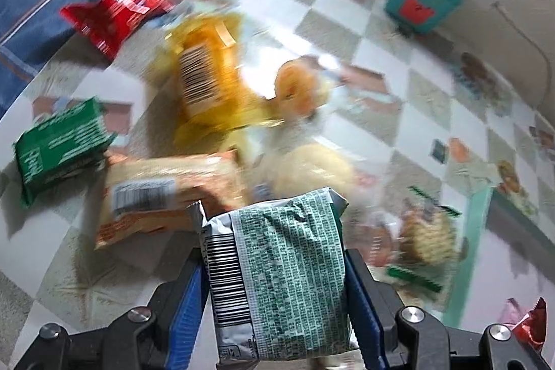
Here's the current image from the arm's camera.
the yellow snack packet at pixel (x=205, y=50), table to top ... 1.7 in
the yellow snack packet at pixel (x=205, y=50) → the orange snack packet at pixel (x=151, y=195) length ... 4.1 in
